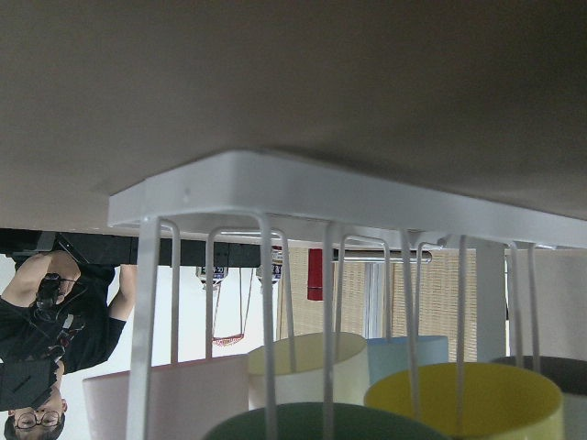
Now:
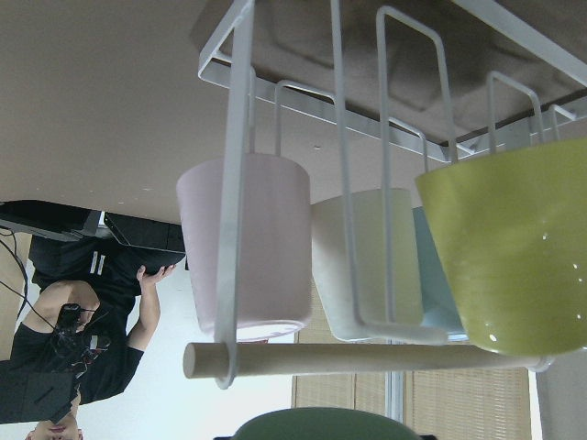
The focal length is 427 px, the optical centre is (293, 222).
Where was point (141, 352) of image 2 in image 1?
[124, 322]
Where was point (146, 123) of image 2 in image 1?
[72, 212]
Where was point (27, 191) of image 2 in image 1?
out of view
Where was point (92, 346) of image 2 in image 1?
[68, 326]
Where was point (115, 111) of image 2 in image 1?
[31, 208]
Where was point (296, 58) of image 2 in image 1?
hidden
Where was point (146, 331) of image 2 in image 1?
[127, 302]
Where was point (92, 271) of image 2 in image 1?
hidden
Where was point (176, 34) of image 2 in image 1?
[72, 190]
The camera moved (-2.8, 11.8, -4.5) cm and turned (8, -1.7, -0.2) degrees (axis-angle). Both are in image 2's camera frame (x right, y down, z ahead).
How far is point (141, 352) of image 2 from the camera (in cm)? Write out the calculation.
Match in image 1: (124, 322)
Lens distortion: small
Corrected for the turn = (124, 322) rotated by (-8, 1.7, 0.2) degrees = (131, 385)
Parallax in y = 385 - 352 = 33 px
Pixels from centre = 385 - 222 = 163 px
Depth = (focal length * move down - pixels from centre * move ahead) / parallax = (427 * 11.8 - 163 * (-4.5)) / 33 = (5038.6 - (-733.5)) / 33 = 5772.1 / 33 = 174.9 cm
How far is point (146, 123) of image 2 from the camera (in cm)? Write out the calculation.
Match in image 1: (72, 212)
Lens distortion: small
Corrected for the turn = (72, 212) rotated by (-8, 1.7, 0.2) degrees = (86, 271)
Parallax in y = 271 - 123 = 148 px
Pixels from centre = 271 - 222 = 49 px
Depth = (focal length * move down - pixels from centre * move ahead) / parallax = (427 * 11.8 - 49 * (-4.5)) / 148 = (5038.6 - (-220.5)) / 148 = 5259.1 / 148 = 35.5 cm
